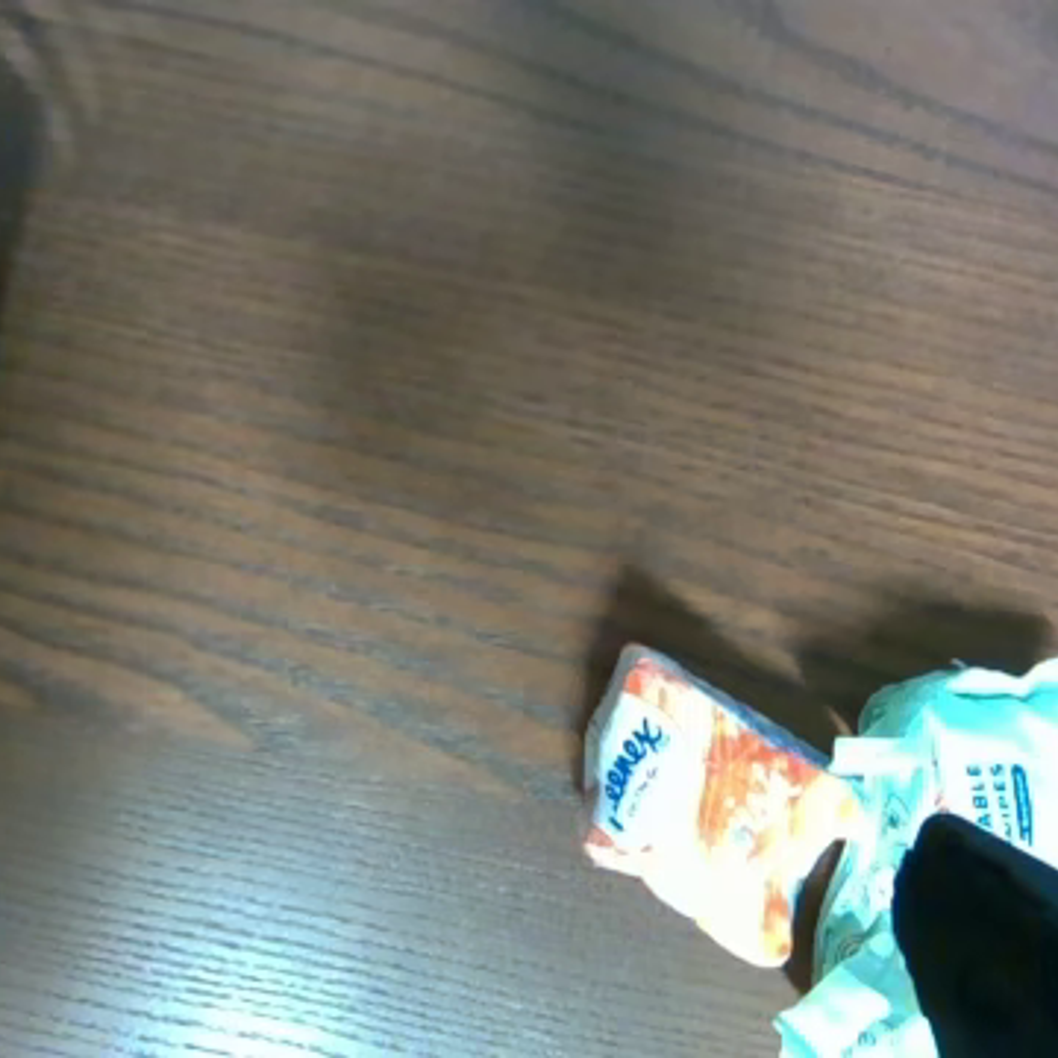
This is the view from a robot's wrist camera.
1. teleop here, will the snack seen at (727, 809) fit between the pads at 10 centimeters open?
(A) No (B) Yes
(B)
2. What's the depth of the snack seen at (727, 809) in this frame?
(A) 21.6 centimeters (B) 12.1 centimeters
(A)
